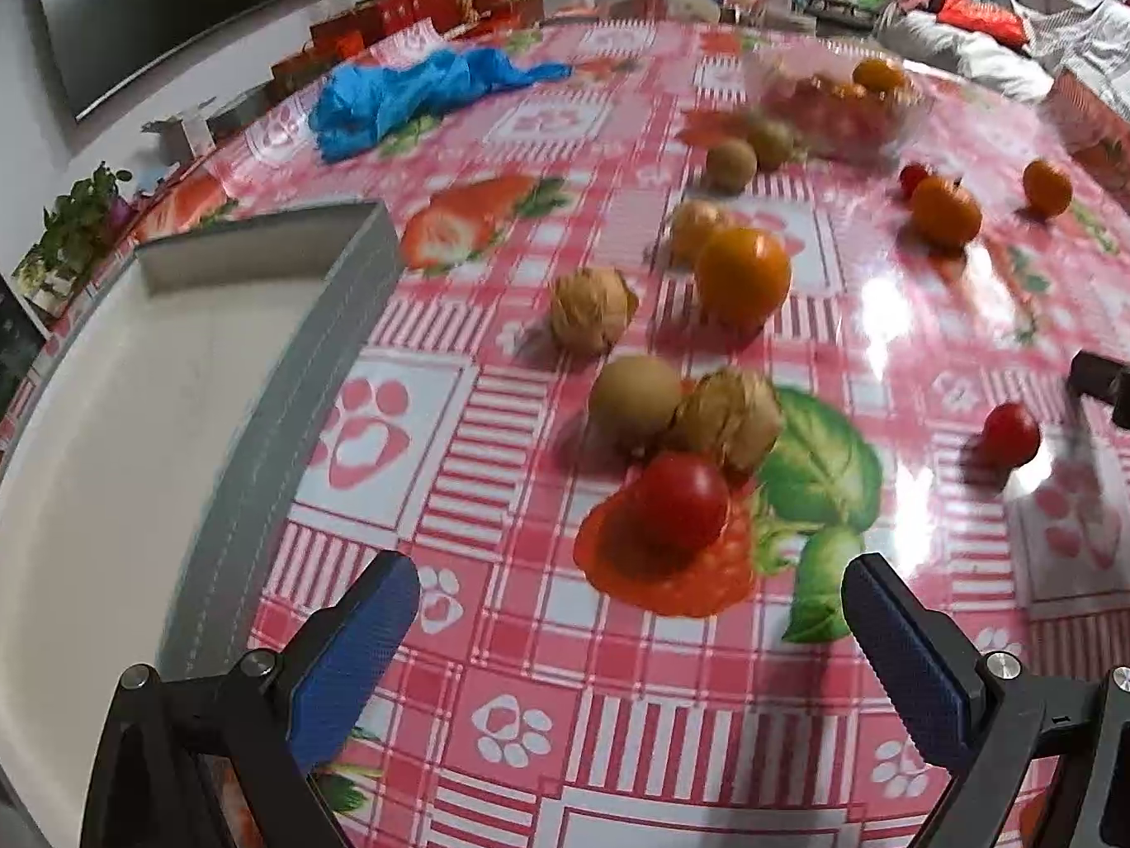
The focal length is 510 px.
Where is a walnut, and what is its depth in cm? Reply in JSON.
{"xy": [730, 419], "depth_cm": 12.8}
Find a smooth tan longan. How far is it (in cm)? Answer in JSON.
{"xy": [635, 395], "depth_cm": 13.5}
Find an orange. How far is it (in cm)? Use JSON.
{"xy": [743, 276], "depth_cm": 15.6}
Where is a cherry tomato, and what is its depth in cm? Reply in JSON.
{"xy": [683, 505], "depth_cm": 11.9}
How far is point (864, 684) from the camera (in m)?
0.105
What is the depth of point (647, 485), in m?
0.125
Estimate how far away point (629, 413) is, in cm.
13.5
